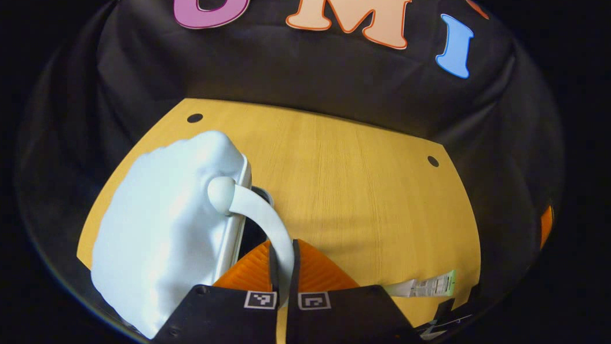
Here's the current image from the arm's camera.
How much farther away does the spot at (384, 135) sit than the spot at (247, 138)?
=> Around 118 mm.
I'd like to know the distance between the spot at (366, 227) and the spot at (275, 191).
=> Around 217 mm.
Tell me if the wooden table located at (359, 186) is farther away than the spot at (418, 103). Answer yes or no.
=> No.
